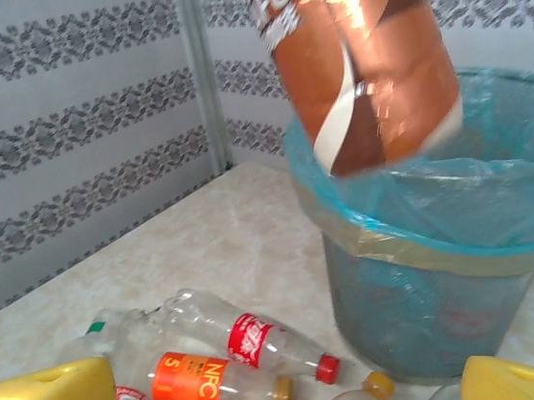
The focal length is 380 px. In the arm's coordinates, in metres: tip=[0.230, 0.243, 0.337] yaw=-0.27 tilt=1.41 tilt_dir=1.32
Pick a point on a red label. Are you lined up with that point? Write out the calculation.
Red label: pixel (252, 340)
Where the gripper would land if it went straight down: below the picture
Error right in the picture ≈ -0.069 m
Error up in the picture ≈ 0.227 m
Picture right, in the arm's axes = (cos(yaw), sin(yaw)) = (cos(-0.27), sin(-0.27)) = (0.964, -0.267)
Picture up, in the arm's axes = (-sin(yaw), cos(yaw)) = (0.267, 0.964)
Move = error right × picture right + error up × picture up = -0.069 × (0.964, -0.267) + 0.227 × (0.267, 0.964) = (-0.006, 0.237) m
Target = tip + move = (0.230, 0.243) + (-0.006, 0.237) = (0.224, 0.480) m
Length of the move = √((-0.006)² + 0.237²) = 0.237 m
Lined up (within 0.02 m)? 0.237 ≥ 0.02, so no
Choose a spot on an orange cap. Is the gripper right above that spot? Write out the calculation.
Orange cap: pixel (379, 387)
Where the gripper would land if it went straight down: below the picture
Error right in the picture ≈ 0.064 m
Error up in the picture ≈ 0.170 m
Picture right, in the arm's axes = (cos(yaw), sin(yaw)) = (cos(-0.27), sin(-0.27)) = (0.964, -0.267)
Picture up, in the arm's axes = (-sin(yaw), cos(yaw)) = (0.267, 0.964)
Move = error right × picture right + error up × picture up = 0.064 × (0.964, -0.267) + 0.170 × (0.267, 0.964) = (0.107, 0.147) m
Target = tip + move = (0.230, 0.243) + (0.107, 0.147) = (0.337, 0.390) m
Length of the move = √(0.107² + 0.147²) = 0.182 m
Lined up (within 0.02 m)? 0.182 ≥ 0.02, so no
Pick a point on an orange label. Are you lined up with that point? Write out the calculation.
Orange label: pixel (195, 378)
Where the gripper would land if it went straight down: below the picture
Error right in the picture ≈ -0.127 m
Error up in the picture ≈ 0.182 m
Picture right, in the arm's axes = (cos(yaw), sin(yaw)) = (cos(-0.27), sin(-0.27)) = (0.964, -0.267)
Picture up, in the arm's axes = (-sin(yaw), cos(yaw)) = (0.267, 0.964)
Move = error right × picture right + error up × picture up = -0.127 × (0.964, -0.267) + 0.182 × (0.267, 0.964) = (-0.074, 0.209) m
Target = tip + move = (0.230, 0.243) + (-0.074, 0.209) = (0.156, 0.452) m
Length of the move = √((-0.074)² + 0.209²) = 0.222 m
Lined up (within 0.02 m)? 0.222 ≥ 0.02, so no
